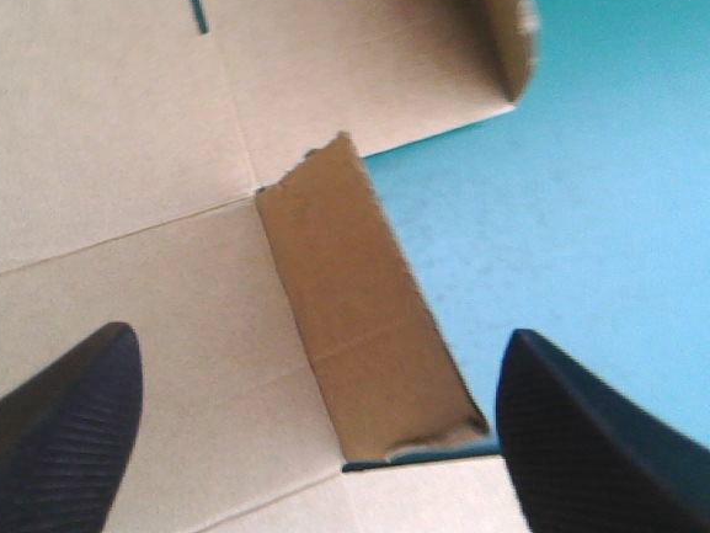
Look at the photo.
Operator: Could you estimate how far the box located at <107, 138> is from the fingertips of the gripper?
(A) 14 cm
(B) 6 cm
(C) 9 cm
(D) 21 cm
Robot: (A)
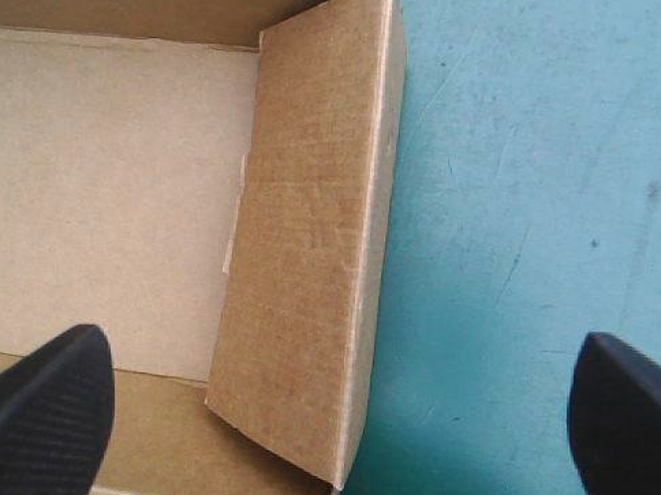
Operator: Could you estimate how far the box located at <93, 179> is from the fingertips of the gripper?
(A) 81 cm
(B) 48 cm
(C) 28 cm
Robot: (C)
